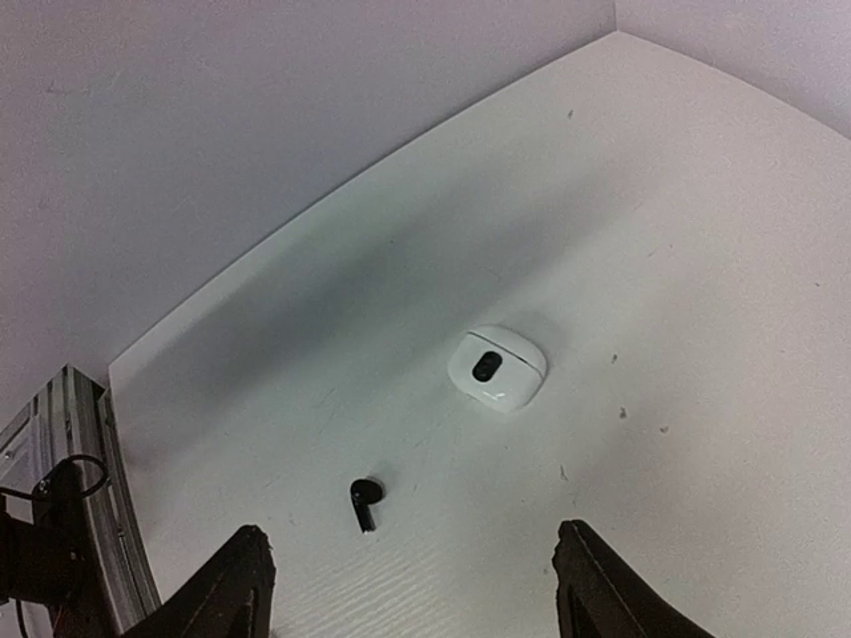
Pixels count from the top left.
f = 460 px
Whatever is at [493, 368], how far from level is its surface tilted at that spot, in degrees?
9 deg.
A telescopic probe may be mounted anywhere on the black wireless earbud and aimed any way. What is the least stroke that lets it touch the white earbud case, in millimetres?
71 millimetres.
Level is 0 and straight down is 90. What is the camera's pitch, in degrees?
54 deg.
